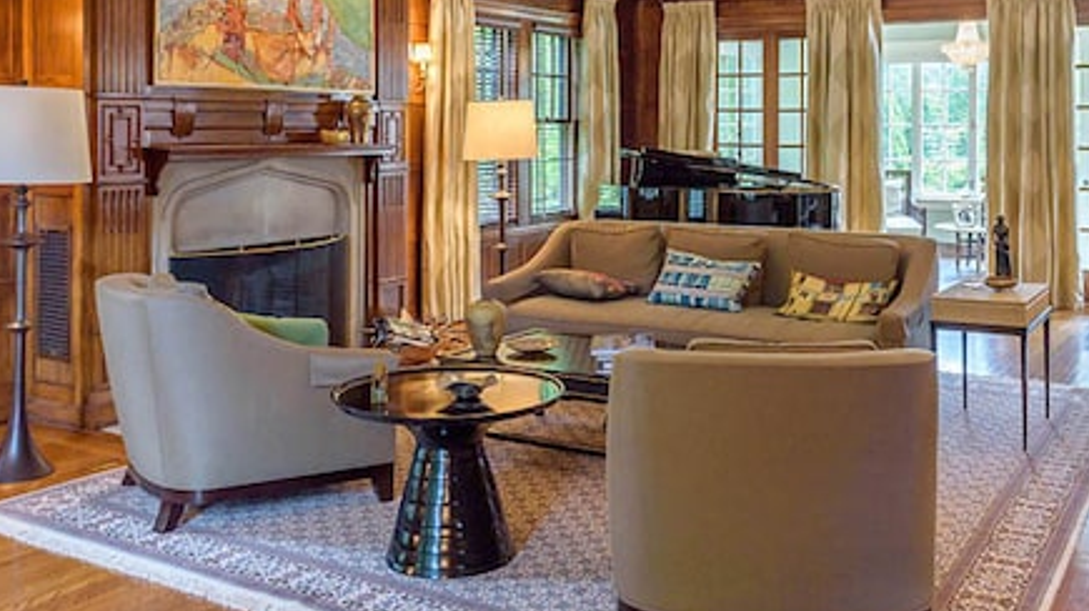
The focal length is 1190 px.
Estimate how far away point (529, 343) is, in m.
5.090
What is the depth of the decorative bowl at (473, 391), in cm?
365.2
